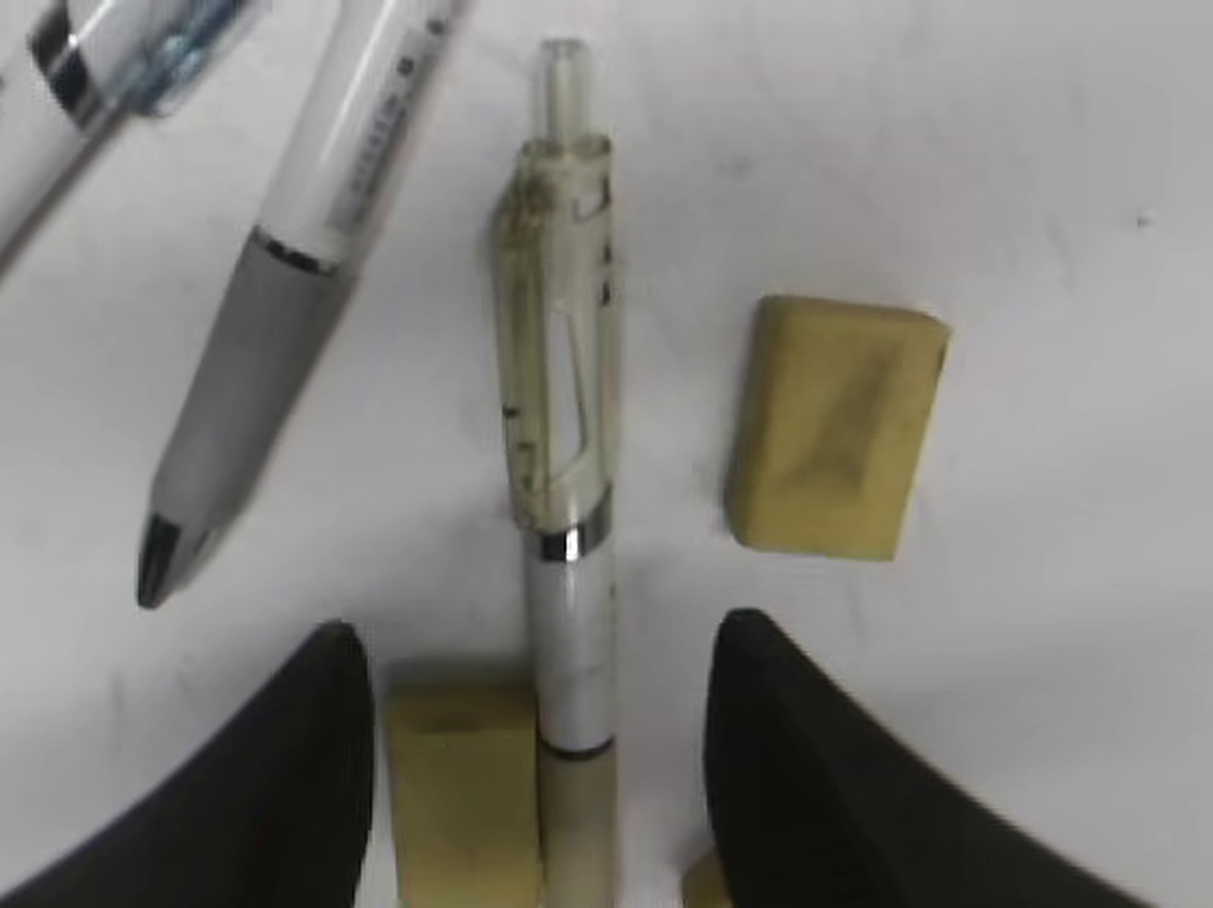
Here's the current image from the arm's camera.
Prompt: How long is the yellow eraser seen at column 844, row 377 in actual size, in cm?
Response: about 3.2 cm

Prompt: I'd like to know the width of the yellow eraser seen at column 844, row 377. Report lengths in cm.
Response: about 2.2 cm

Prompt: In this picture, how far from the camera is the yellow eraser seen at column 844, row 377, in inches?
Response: about 5.1 in

